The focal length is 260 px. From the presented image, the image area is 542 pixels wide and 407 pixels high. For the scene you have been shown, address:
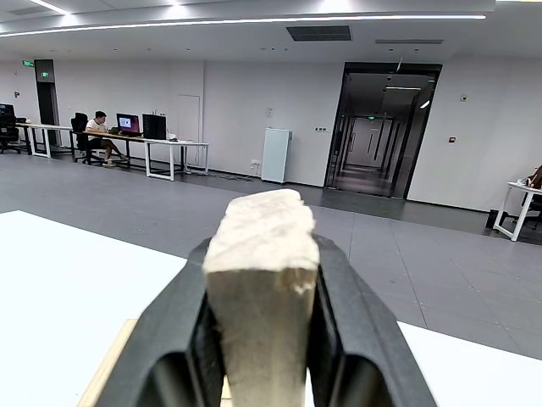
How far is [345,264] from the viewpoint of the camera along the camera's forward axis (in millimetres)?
69

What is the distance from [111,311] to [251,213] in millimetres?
381

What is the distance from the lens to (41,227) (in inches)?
23.40

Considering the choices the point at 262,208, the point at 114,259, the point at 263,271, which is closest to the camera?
the point at 263,271

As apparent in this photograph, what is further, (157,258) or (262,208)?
(157,258)

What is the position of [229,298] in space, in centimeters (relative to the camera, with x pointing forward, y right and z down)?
(6.0, -1.0, 1.9)

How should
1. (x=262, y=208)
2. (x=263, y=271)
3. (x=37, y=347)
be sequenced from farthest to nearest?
(x=37, y=347) > (x=262, y=208) > (x=263, y=271)

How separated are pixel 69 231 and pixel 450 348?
764 mm

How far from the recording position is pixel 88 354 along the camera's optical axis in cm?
29.2

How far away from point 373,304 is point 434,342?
1.328 ft

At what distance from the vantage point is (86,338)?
31.5 centimetres

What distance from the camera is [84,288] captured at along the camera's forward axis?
0.405 meters

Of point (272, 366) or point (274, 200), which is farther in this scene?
point (274, 200)

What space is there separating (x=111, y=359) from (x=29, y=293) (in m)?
0.211

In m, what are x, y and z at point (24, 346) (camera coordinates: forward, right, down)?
(0.292, -0.284, 0.147)

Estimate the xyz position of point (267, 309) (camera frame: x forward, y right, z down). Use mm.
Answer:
(60, -1, 21)

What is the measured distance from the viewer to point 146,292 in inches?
16.16

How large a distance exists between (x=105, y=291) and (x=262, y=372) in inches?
16.82

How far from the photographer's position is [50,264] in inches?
18.10

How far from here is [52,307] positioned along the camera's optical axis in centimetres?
35.8

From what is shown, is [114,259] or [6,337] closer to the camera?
[6,337]

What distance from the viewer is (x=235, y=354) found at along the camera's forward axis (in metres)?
0.066

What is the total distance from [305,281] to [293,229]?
1.7cm
